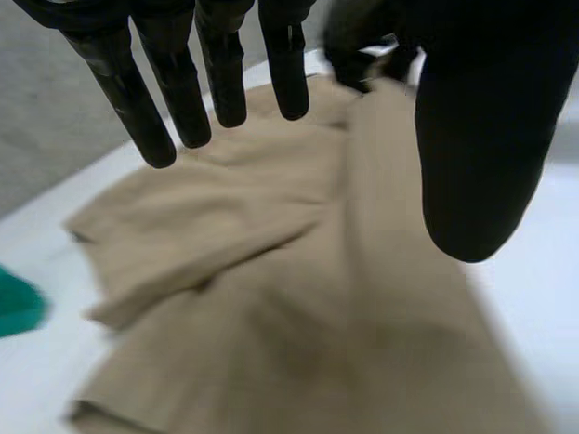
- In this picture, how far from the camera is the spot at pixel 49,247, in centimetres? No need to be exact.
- 48 centimetres
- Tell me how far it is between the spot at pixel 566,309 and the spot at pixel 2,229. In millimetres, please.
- 757 millimetres
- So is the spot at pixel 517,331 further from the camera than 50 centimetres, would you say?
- No
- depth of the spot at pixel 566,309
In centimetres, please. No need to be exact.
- 22 centimetres
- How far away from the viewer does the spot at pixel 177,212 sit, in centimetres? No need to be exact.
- 39 centimetres
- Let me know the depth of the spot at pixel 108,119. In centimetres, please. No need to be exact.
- 75 centimetres
